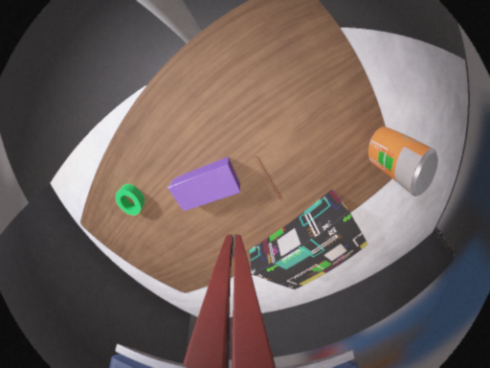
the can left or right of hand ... right
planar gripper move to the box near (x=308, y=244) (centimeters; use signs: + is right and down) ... [11.1, 9.2]
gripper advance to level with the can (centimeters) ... 4.1
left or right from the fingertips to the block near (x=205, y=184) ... left
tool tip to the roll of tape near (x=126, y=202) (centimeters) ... 23.0
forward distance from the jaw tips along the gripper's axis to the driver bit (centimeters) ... 11.3
